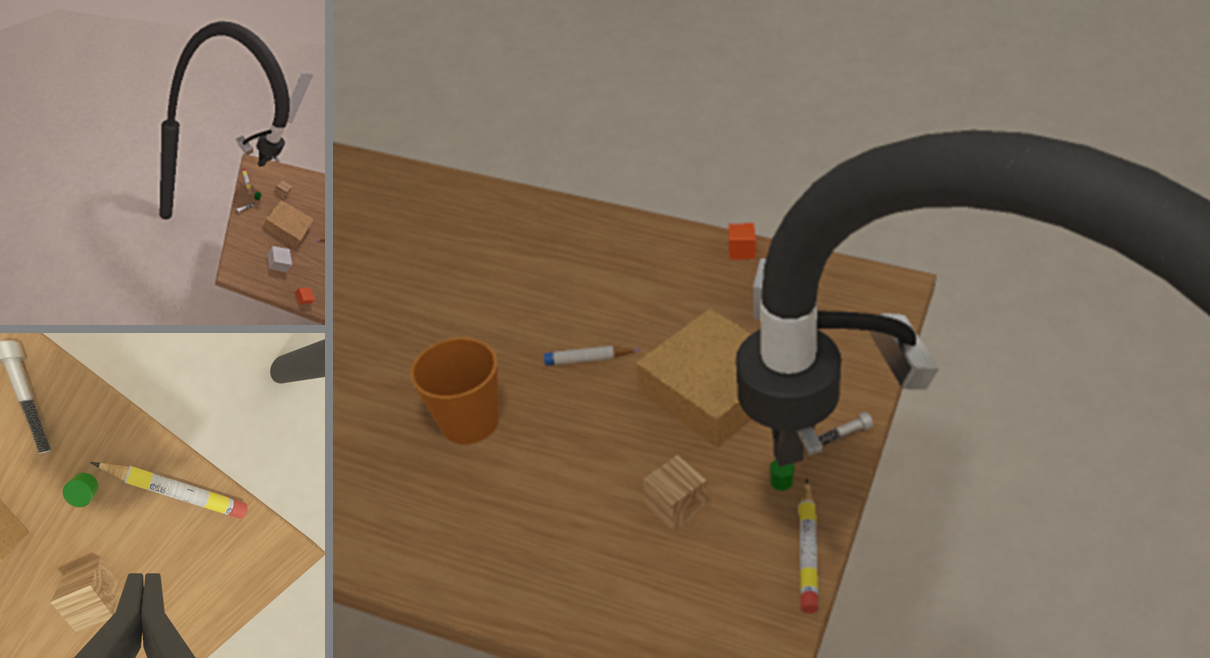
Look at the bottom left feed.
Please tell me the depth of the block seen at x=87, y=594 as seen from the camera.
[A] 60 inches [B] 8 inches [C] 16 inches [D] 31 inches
[B] 8 inches
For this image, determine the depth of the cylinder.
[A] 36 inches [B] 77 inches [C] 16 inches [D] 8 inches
[D] 8 inches
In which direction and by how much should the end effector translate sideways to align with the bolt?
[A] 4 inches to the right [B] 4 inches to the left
[B] 4 inches to the left
